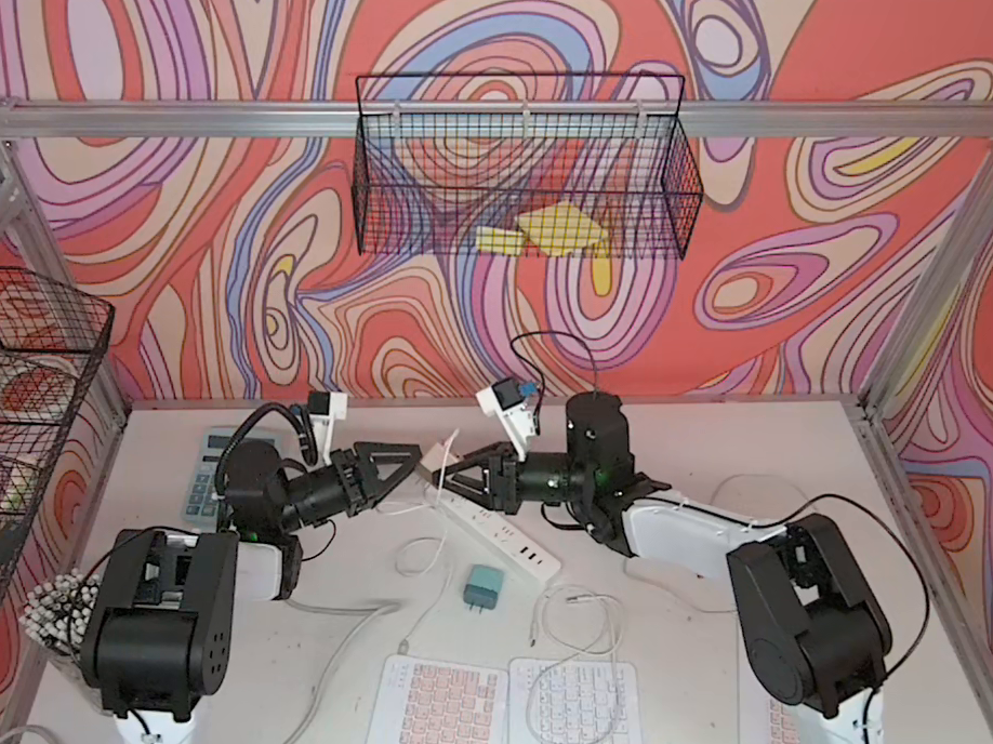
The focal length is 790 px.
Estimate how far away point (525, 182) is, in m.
1.000
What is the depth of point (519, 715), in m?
0.908
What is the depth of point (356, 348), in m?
1.192
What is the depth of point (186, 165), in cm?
97.7
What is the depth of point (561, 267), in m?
1.105
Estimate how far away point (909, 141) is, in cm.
96.2
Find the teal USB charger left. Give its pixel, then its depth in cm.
(482, 586), 99.9 cm
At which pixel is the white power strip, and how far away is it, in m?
(477, 536), 1.056 m
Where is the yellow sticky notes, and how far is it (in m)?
(556, 228), 0.933 m
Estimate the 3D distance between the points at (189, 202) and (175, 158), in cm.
6.0
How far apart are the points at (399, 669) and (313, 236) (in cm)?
57.4
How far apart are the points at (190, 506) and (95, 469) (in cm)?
22.4
